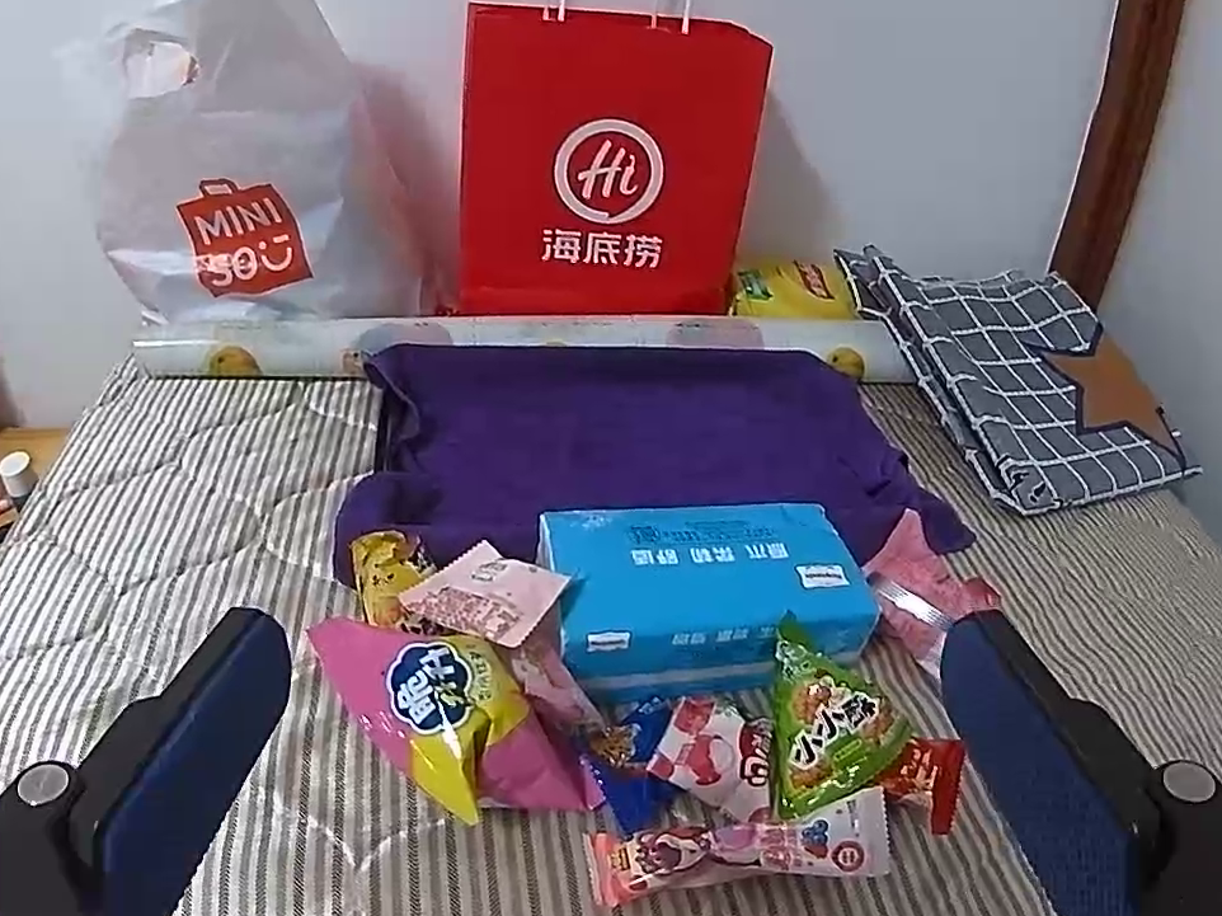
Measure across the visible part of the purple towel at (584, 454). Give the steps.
Real size ≈ 33.8 cm
Opposite edges: (376, 463), (890, 443)
Size in the image = √((890 - 376)² + (463 - 443)²) = 514 px
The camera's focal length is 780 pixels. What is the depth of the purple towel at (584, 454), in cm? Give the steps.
Distance from the camera = focal length · real size / size in the image = 780 · 33.8 / 514 = 51.3 cm
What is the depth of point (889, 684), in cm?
38.0
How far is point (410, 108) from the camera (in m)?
0.633
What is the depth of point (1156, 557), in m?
0.487
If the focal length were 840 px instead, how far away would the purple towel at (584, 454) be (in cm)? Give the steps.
Distance from the camera = focal length · real size / size in the image = 840 · 33.8 / 514 = 55.2 cm
